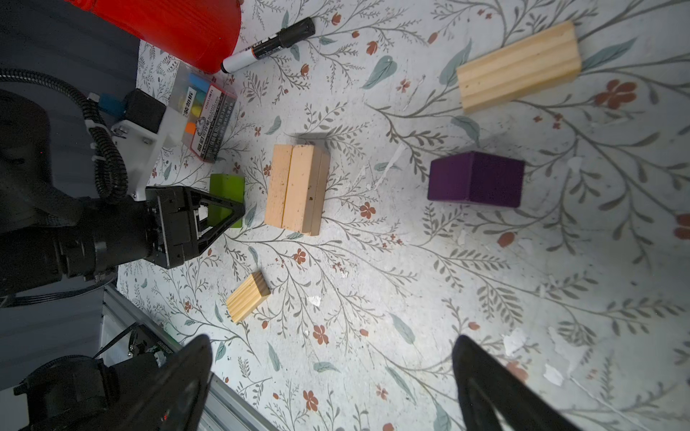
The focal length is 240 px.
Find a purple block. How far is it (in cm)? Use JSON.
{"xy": [477, 178], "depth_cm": 14.8}
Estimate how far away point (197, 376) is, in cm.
8.0
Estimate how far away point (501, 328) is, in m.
0.16
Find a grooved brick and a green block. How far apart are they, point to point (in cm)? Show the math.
Grooved brick: pixel (248, 297), depth ≈ 27.4 cm
Green block: pixel (225, 184), depth ≈ 28.9 cm
Offset in the image plane ≈ 12.6 cm
Depth offset = 28.9 − 27.4 = 1.5 cm
Distance = √(offset in the image plane² + depth offset²) = √(12.6² + 1.5²) = 12.7 cm
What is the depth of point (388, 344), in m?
0.20
